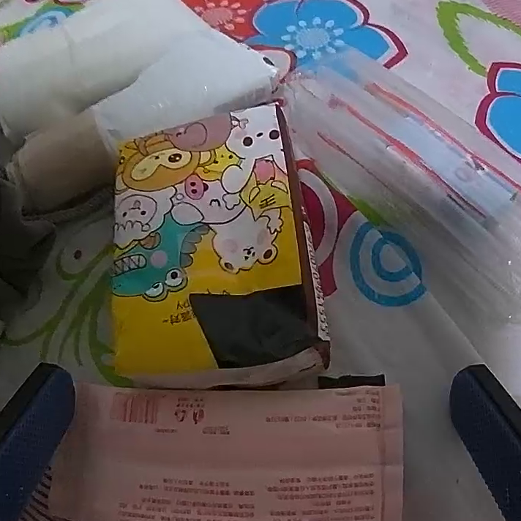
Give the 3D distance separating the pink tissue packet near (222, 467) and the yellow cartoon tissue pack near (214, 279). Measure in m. ~0.045 m
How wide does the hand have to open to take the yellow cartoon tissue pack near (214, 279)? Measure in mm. ~49 mm
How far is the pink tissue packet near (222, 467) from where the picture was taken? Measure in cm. ~9.7 cm
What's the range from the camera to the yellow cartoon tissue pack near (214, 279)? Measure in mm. ~103 mm
